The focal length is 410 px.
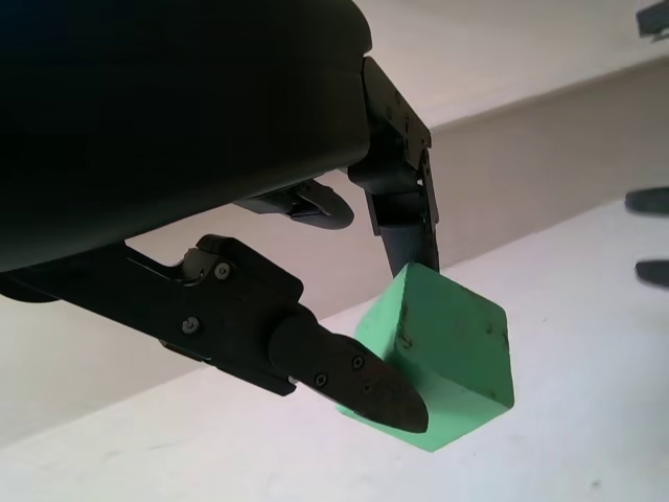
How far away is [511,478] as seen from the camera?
20.1cm

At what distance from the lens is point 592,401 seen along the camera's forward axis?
0.228 metres

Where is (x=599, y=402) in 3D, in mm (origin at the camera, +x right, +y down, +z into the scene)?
(148, 86, 226)

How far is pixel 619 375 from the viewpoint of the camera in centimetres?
23.8

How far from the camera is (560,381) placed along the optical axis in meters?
0.249

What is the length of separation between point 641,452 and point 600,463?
2.0cm

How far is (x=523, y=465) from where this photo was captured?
0.205 metres

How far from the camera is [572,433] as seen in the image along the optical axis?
21.3cm

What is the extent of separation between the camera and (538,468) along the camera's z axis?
0.201 m

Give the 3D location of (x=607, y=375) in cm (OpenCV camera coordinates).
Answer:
(16.3, 7.6, 24.1)

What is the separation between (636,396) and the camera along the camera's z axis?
222 mm

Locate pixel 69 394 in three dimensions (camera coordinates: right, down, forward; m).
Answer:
(-0.246, 0.137, 0.379)

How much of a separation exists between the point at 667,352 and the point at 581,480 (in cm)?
10.8

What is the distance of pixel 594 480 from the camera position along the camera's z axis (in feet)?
0.616
